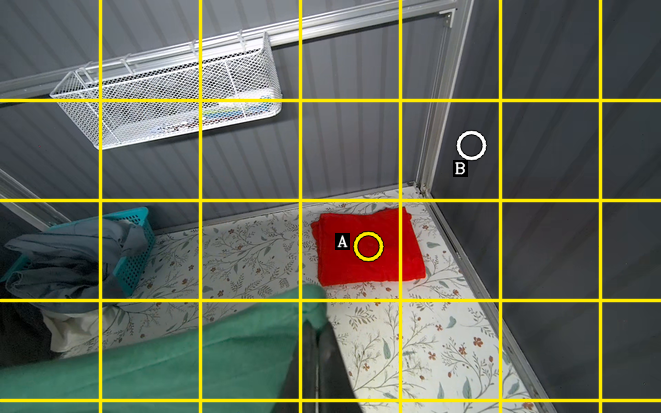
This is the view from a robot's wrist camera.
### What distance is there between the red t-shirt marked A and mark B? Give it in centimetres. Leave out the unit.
32

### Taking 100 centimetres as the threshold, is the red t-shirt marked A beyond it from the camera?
No

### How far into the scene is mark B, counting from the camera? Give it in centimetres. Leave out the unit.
51

